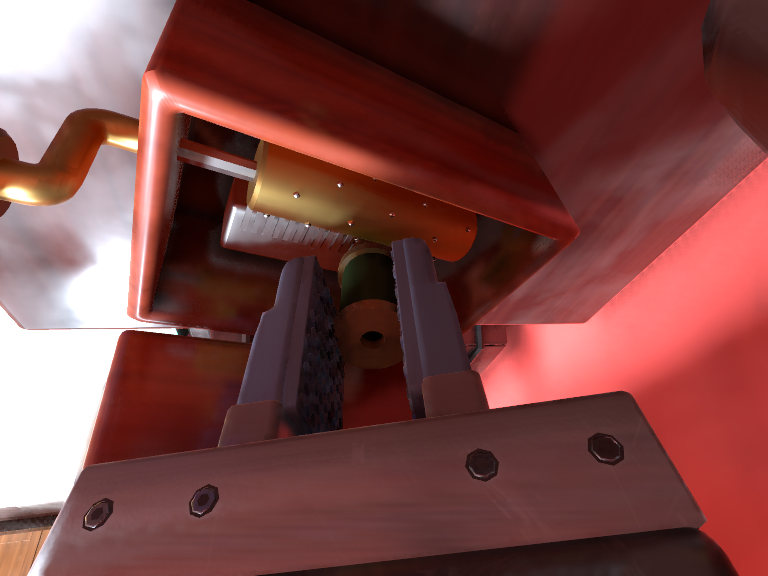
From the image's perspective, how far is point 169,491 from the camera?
0.211ft

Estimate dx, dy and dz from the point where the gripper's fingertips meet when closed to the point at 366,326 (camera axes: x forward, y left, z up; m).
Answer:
(-0.007, 0.000, -0.010)

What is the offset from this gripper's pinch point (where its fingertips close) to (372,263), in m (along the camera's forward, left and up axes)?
(0.013, -0.002, 0.010)

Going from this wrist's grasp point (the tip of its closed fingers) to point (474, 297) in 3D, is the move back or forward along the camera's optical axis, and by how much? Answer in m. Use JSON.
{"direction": "forward", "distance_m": 0.036}

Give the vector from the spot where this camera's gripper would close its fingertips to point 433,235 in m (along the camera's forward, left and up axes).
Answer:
(0.003, -0.023, 0.019)

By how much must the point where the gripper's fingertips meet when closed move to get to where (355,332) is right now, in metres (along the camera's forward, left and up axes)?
(-0.005, 0.003, -0.012)

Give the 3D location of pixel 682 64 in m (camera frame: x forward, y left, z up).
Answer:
(0.155, -0.116, 0.087)

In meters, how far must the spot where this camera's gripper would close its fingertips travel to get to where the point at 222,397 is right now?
0.06

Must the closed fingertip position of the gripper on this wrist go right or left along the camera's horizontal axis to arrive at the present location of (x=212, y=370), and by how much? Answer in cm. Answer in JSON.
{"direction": "left", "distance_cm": 5.4}

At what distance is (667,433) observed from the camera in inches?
10.73

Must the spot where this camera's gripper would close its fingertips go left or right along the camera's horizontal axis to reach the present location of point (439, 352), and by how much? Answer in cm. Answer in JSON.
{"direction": "right", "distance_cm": 1.7}

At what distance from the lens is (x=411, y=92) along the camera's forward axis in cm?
13.6

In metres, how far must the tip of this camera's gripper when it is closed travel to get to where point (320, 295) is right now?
0.02

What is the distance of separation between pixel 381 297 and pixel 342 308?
0.046 feet

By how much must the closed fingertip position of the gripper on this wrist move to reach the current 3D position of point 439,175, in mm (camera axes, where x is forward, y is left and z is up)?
(-23, -21, 32)

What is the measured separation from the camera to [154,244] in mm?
110

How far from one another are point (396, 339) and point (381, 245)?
0.134 feet

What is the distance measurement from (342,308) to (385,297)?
15 millimetres

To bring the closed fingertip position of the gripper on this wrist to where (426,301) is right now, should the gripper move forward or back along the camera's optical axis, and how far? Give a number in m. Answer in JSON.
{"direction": "back", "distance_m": 0.036}

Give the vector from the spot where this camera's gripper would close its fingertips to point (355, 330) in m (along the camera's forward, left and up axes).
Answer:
(-0.006, 0.003, -0.012)
